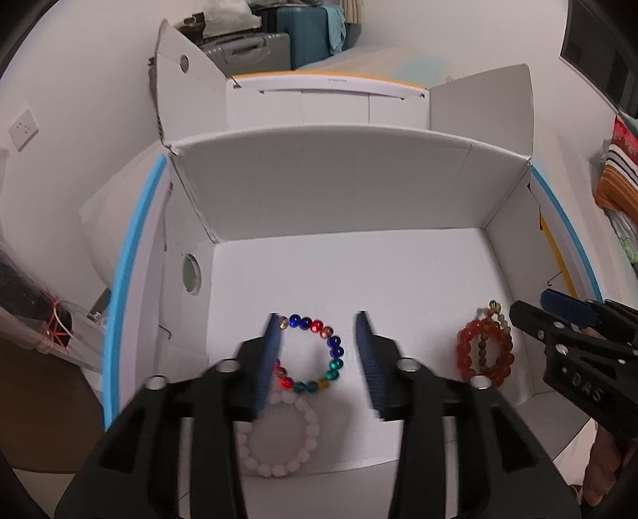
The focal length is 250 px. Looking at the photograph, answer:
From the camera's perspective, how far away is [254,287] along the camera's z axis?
8.48 inches

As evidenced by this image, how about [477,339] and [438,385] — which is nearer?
[438,385]

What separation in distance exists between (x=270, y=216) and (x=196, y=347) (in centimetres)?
12.9

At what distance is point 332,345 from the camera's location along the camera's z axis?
18.8 cm

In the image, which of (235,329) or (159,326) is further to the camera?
(235,329)

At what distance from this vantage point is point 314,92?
31.4 cm

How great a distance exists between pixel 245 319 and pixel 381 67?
926 mm

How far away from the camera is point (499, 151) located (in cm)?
16.1

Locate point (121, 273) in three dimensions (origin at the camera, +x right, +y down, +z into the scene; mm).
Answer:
(-94, 6, 90)

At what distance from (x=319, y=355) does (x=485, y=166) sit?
0.227 m

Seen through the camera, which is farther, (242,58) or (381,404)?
(242,58)

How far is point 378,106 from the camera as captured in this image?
0.334 meters

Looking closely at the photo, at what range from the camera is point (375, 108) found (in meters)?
0.335

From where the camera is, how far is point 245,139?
14.5cm

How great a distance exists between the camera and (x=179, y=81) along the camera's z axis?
0.139 metres

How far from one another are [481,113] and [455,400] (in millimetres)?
336

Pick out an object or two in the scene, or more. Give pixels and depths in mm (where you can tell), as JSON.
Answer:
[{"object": "multicolored bracelet", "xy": [309, 355]}, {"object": "white box", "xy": [359, 199], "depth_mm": 210}]

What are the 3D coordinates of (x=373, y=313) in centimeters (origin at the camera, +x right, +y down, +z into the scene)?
(4.9, 4.5, 20.7)
